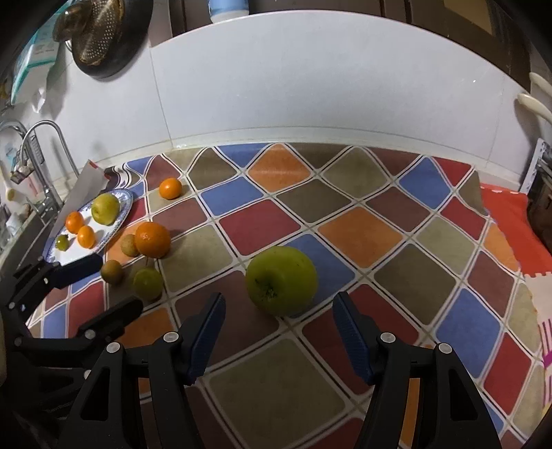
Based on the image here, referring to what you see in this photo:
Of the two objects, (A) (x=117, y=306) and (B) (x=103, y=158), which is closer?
(A) (x=117, y=306)

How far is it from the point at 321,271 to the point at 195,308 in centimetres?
11.1

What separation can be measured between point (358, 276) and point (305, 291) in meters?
0.067

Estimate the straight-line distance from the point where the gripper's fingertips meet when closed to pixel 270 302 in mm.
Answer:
9

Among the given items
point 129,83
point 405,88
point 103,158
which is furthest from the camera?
point 103,158

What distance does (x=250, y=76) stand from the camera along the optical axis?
234 millimetres

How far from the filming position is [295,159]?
0.917 feet

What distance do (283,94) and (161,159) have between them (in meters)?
0.232

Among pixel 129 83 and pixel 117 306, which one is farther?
pixel 129 83

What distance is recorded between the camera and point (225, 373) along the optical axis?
0.402ft

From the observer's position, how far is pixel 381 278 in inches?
6.58

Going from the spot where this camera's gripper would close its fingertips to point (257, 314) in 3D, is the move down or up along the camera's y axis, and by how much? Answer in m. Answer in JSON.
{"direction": "down", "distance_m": 0.022}

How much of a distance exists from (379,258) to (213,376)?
0.560ft

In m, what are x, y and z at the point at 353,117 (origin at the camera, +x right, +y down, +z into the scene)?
(0.107, -0.171, 0.257)

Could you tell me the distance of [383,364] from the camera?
0.061m

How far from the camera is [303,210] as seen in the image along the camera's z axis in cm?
23.9

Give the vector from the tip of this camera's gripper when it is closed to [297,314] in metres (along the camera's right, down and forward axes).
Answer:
(0.013, 0.022, 0.023)

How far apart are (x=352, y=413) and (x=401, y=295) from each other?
4.02 inches

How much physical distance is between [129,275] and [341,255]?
22.1cm

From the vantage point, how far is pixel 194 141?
0.319m

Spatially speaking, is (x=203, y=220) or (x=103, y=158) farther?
(x=103, y=158)

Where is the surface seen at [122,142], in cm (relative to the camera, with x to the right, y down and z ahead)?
(-33.1, -20.1, 32.8)

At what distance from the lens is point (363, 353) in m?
0.069

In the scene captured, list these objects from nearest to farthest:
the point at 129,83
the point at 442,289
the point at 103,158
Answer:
the point at 442,289 → the point at 129,83 → the point at 103,158

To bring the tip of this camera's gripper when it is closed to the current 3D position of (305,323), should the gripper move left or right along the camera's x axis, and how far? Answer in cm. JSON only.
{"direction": "right", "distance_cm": 1.9}

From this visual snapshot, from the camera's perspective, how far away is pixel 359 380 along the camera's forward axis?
0.112m

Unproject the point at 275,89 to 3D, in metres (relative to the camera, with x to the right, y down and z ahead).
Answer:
(-0.004, -0.207, 0.246)
